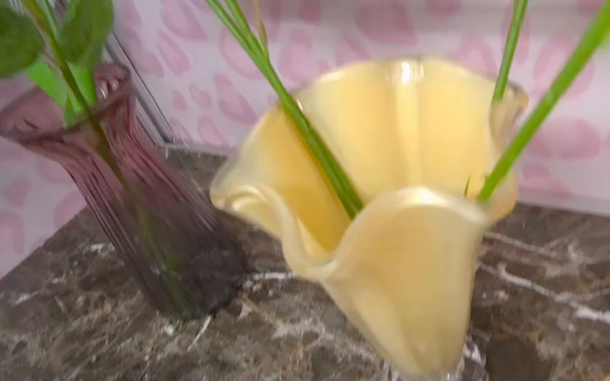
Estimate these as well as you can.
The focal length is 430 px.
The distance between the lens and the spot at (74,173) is 40.0 cm.
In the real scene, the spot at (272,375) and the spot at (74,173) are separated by 22.1 cm, point to point.
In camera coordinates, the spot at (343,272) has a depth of 17.4 cm.
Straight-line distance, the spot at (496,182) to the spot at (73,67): 29.4 cm.
